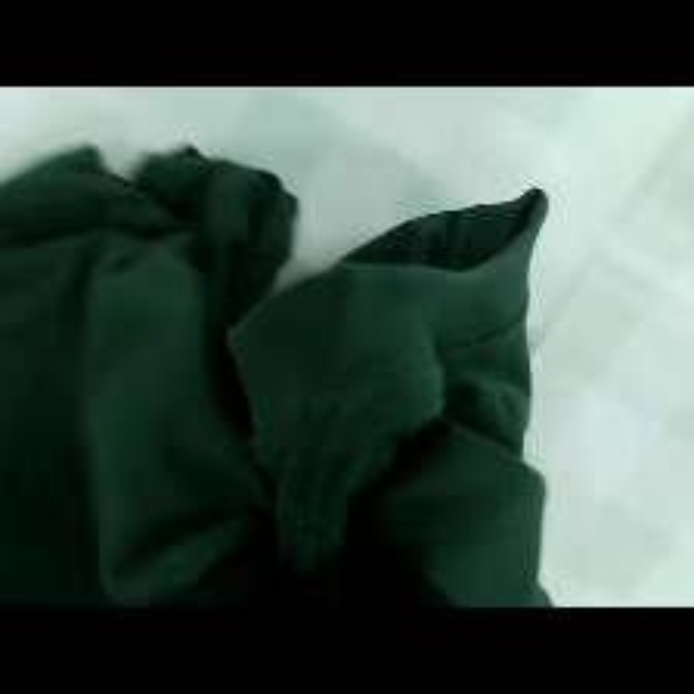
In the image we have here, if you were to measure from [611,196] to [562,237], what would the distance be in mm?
25

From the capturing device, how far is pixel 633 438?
0.325 meters

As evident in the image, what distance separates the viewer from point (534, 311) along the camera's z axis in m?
0.312

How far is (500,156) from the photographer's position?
0.296 m

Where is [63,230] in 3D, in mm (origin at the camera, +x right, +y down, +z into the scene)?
(-96, -63, 287)

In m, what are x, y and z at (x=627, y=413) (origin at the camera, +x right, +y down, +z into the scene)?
(0.148, 0.013, 0.322)

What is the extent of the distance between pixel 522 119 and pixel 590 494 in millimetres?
172

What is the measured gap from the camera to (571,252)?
0.998 feet

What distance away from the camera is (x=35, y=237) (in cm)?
28.7

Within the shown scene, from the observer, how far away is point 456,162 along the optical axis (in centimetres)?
29.7

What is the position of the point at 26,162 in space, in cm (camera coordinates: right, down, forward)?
(-11.7, -9.5, 30.4)

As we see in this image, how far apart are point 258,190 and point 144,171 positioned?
4.9 centimetres

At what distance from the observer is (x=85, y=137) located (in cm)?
30.0

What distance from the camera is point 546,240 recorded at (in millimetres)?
303

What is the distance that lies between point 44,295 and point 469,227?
0.560ft

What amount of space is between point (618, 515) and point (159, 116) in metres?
0.274

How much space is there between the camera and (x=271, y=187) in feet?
0.957

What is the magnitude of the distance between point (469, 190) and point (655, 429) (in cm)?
13.8
